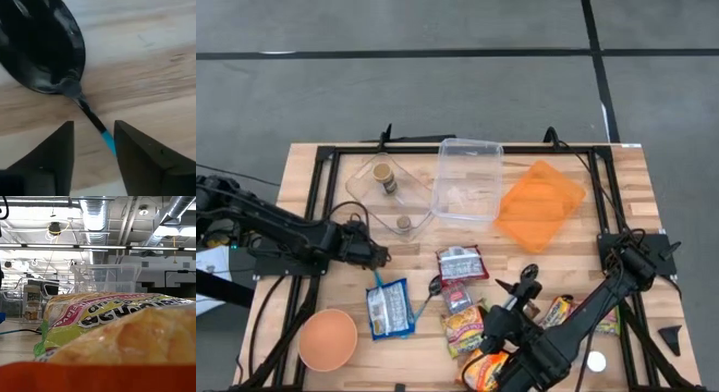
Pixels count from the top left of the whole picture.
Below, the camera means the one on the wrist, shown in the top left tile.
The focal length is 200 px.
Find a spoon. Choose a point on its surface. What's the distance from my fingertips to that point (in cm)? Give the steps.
Where the fingertips would meet: pixel (97, 129), depth ≈ 11.0 cm
Spoon: pixel (34, 37), depth ≈ 9.9 cm
Forward = object depth − fingertip depth = 9.9 − 11.0 = -1.1 cm
Right of the fingertips ≈ -3.2 cm
Down from the fingertips ≈ -4.7 cm
Distance = √(forward² + right² + down²) = √((-1.1)² + (-3.2)² + (-4.7)²) = 5.8 cm
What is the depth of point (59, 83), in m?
0.10
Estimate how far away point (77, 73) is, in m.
0.11
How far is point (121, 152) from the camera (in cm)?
9.2
